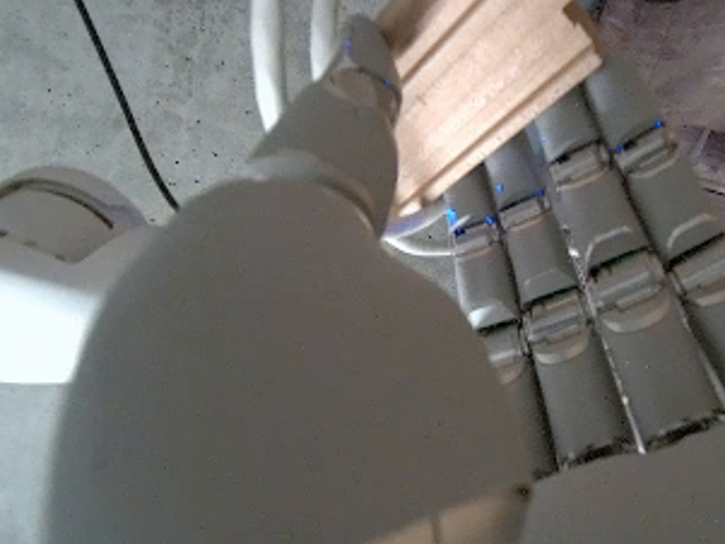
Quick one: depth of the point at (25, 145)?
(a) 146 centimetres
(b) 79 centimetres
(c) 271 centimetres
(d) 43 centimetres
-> b
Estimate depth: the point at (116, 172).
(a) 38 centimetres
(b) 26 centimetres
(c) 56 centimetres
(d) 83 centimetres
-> d
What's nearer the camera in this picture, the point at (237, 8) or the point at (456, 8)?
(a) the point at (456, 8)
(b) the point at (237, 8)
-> a
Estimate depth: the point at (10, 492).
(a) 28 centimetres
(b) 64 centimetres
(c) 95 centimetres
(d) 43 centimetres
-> c
